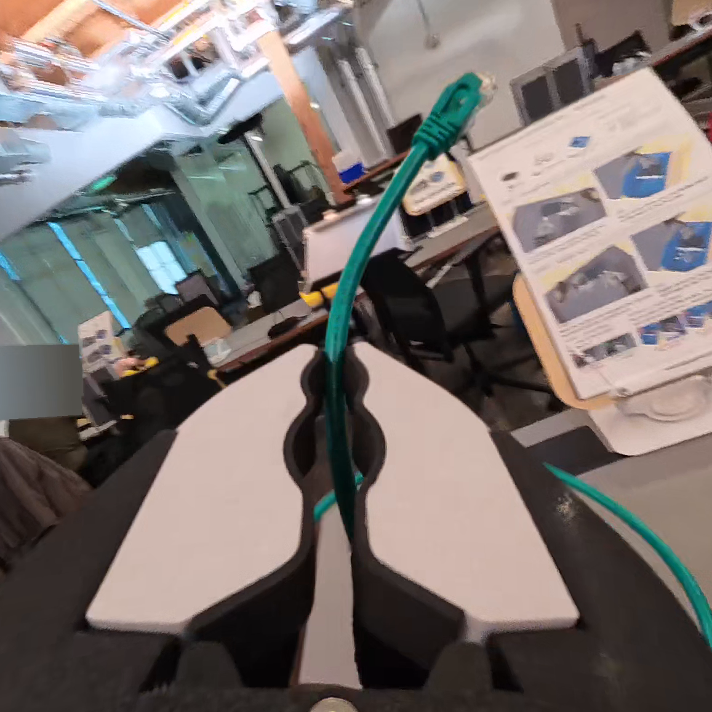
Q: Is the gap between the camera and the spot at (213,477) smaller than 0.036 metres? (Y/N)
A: N
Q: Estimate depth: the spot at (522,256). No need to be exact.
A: around 76 centimetres
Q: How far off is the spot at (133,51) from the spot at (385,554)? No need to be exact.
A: around 584 centimetres
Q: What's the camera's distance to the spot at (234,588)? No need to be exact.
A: around 6 centimetres
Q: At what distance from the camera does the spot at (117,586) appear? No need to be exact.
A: around 6 centimetres
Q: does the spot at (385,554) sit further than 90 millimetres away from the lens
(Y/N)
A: N
